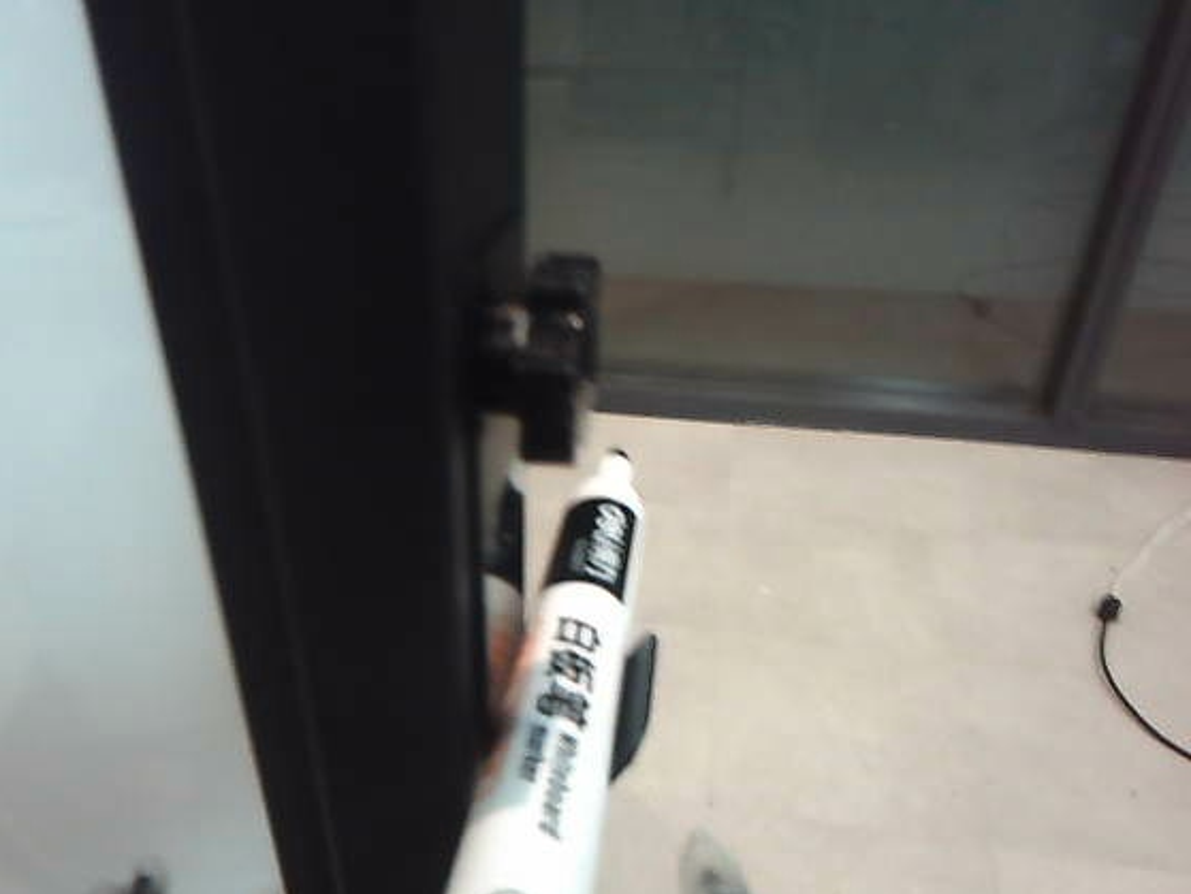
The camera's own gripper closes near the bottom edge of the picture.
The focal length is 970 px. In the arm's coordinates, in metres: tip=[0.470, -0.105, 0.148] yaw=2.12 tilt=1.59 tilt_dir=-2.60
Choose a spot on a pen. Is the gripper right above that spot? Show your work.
Pen: pixel (553, 769)
Where the gripper would land: (429, 889)
Offset right in the picture ~ 0.012 m
Offset up in the picture ~ 0.016 m
Picture right, in the arm's axes = (cos(yaw), sin(yaw)) = (cos(2.12), sin(2.12)) = (-0.522, 0.853)
Picture up, in the arm's axes = (-sin(yaw), cos(yaw)) = (-0.853, -0.522)
Move = offset right * picture right + offset up * picture up = 0.012 * (-0.522, 0.853) + 0.016 * (-0.853, -0.522) = (-0.020, 0.002) m
Goal = tip + move = (0.470, -0.105) + (-0.020, 0.002) = (0.450, -0.103) m
Length of the move = sqrt((-0.020)**2 + 0.002**2) = 0.02010 m
Lined up (within 0.02 m)? 0.02010 >= 0.02, so no
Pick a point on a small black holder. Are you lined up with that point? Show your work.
Small black holder: pixel (634, 705)
Where the gripper would land: (429, 889)
Offset right in the picture ~ 0.024 m
Offset up in the picture ~ 0.039 m
Picture right, in the arm's axes = (cos(yaw), sin(yaw)) = (cos(2.12), sin(2.12)) = (-0.522, 0.853)
Picture up, in the arm's axes = (-sin(yaw), cos(yaw)) = (-0.853, -0.522)
Move = offset right * picture right + offset up * picture up = 0.024 * (-0.522, 0.853) + 0.039 * (-0.853, -0.522) = (-0.046, 0.000) m
Goal = tip + move = (0.470, -0.105) + (-0.046, 0.000) = (0.424, -0.105) m
Length of the move = sqrt((-0.046)**2 + 0.000**2) = 0.046 m
Lined up (within 0.02 m)? 0.046 >= 0.02, so no
